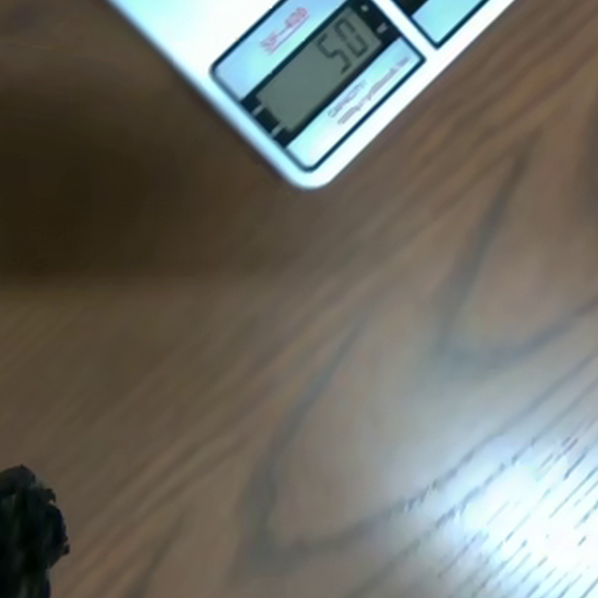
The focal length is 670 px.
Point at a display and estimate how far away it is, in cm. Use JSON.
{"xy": [333, 56], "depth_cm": 26.4}
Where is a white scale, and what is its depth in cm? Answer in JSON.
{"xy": [310, 9], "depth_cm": 26.1}
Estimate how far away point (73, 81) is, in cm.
27.1
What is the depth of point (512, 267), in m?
0.287
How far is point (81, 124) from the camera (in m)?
0.271
